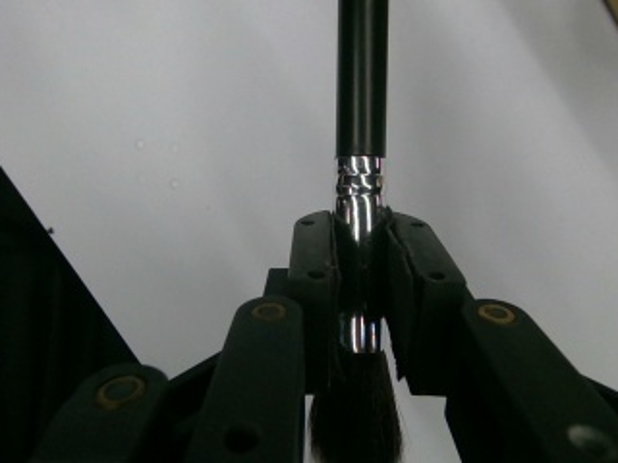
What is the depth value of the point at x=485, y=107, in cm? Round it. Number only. 17
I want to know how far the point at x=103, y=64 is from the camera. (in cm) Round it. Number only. 18
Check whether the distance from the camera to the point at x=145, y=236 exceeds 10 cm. yes
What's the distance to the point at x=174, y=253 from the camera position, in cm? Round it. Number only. 18
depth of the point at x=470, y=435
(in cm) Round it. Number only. 6
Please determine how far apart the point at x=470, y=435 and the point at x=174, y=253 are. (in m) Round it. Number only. 0.15
